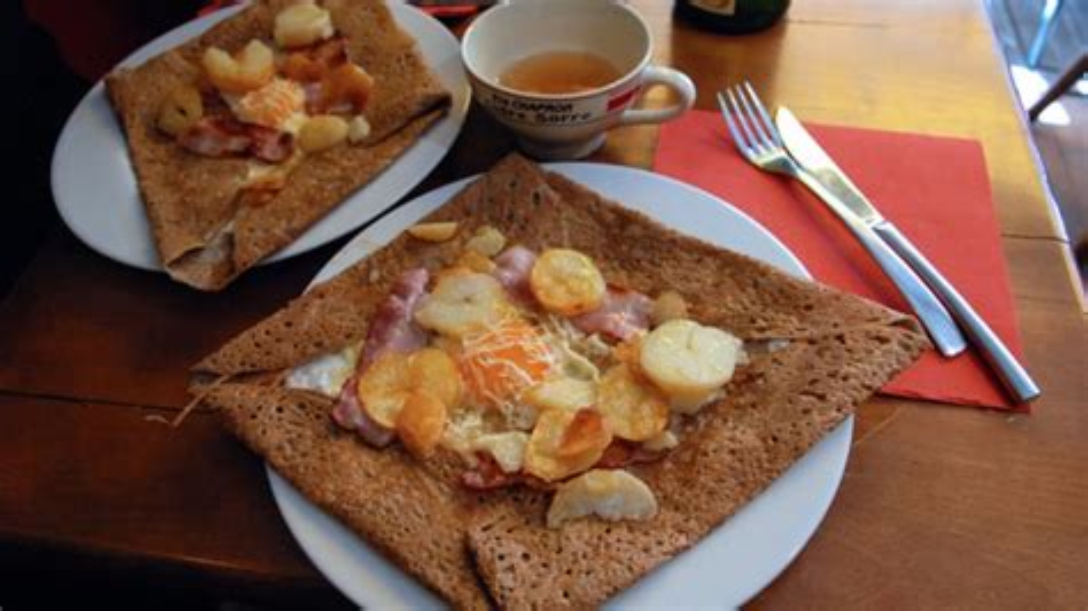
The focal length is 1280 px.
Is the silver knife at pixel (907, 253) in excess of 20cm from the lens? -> yes
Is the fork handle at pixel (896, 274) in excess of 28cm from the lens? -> yes
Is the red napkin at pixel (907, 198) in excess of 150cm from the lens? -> no
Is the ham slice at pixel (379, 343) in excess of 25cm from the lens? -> yes
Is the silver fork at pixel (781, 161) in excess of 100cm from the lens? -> no
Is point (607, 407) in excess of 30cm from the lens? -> yes
